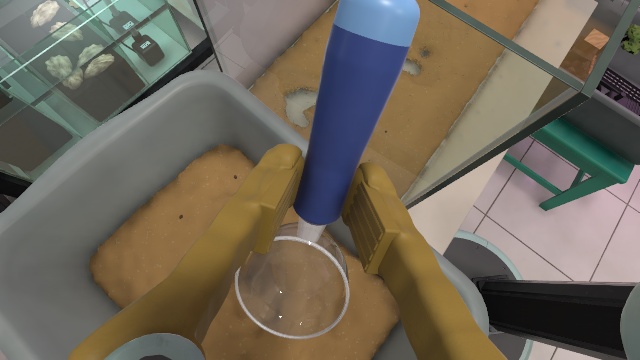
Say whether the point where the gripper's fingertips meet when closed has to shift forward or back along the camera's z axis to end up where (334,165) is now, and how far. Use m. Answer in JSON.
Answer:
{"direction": "back", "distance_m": 0.022}

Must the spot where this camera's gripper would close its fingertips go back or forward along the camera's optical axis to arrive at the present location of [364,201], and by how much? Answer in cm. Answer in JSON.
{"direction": "back", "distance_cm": 1.9}

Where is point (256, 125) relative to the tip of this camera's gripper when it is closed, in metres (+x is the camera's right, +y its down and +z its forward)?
(-0.081, -0.070, 0.251)

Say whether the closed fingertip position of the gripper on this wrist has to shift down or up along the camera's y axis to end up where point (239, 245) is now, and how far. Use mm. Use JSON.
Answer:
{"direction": "down", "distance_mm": 17}

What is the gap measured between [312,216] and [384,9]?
79mm

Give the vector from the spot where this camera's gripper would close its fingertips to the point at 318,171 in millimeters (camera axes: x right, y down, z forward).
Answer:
(-2, -5, -18)

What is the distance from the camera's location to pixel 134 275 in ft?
1.34

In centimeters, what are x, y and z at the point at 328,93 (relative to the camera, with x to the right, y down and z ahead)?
(0.3, -2.9, 10.1)

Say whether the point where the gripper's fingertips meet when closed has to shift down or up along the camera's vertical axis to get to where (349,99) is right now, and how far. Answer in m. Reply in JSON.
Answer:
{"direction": "up", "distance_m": 0.027}

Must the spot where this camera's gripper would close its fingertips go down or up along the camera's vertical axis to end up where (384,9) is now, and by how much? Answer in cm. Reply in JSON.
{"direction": "up", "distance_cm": 4.8}

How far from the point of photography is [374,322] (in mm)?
421

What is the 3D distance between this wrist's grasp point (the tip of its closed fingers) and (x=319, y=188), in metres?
0.02

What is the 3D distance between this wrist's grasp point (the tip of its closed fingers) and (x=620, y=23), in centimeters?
19.3

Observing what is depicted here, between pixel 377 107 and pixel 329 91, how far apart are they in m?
0.02

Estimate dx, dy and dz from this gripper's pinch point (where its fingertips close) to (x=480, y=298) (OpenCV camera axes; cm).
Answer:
(16.7, 12.3, 18.6)

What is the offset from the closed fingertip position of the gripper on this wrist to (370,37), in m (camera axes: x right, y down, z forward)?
(0.013, -0.042, -0.048)

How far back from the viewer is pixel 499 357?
0.07 metres

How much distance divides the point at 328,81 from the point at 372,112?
0.02 metres

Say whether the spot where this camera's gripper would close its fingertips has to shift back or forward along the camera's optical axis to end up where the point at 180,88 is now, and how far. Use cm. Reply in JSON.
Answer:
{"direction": "forward", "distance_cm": 23.8}

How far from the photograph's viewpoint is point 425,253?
0.10 m
